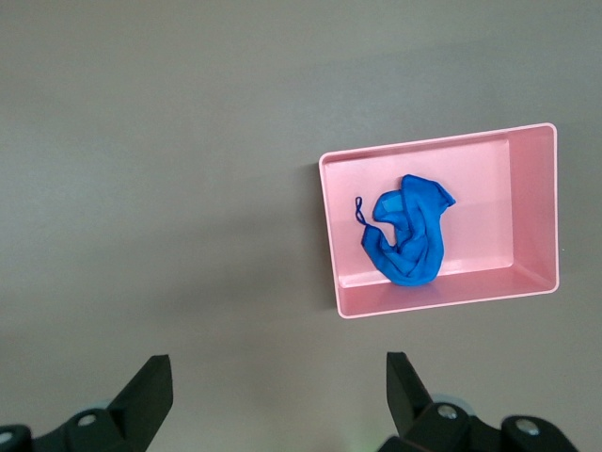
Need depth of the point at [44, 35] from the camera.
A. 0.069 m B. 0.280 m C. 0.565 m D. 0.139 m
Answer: C
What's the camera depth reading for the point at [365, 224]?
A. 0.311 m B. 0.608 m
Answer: B
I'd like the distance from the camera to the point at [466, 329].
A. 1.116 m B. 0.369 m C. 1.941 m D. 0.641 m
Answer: D
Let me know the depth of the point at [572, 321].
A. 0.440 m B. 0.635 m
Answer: B
